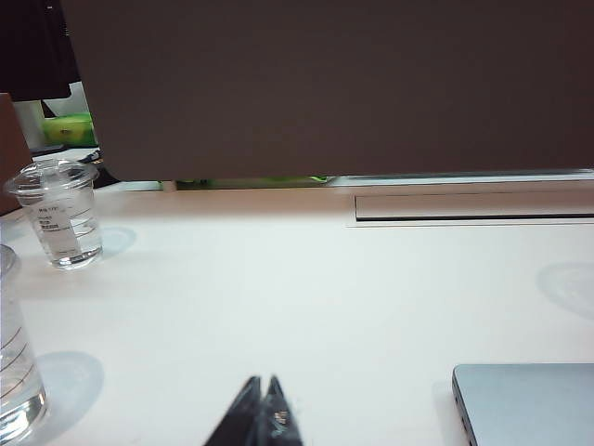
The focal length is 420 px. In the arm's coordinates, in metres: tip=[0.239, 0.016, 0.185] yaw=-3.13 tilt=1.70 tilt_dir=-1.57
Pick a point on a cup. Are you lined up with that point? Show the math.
Cup: pixel (52, 190)
Spot straight below the gripper: below the image
Offset right in the image ≈ -0.264 m
Offset up in the image ≈ 0.351 m
Image right, in the arm's axes = (cos(yaw), sin(yaw)) = (cos(-3.13), sin(-3.13)) = (-1.000, -0.012)
Image up, in the arm's axes = (-sin(yaw), cos(yaw)) = (0.012, -1.000)
Move = offset right × image right + offset up × image up = -0.264 × (-1.000, -0.012) + 0.351 × (0.012, -1.000) = (0.268, -0.348) m
Target = tip + move = (0.239, 0.016) + (0.268, -0.348) = (0.507, -0.332) m
Distance to move = √(0.268² + (-0.348)²) = 0.439 m
Lined up (within 0.02 m)? 0.439 ≥ 0.02, so no
